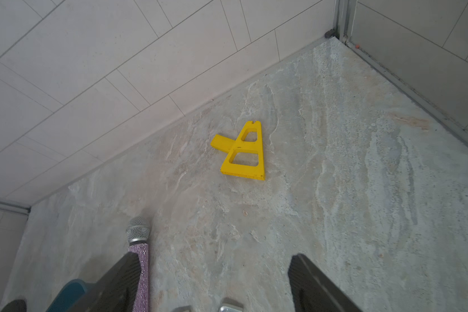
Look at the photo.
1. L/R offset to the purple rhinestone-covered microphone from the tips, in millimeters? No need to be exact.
left: 170 mm
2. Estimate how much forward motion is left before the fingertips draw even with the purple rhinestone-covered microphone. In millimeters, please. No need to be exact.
234 mm
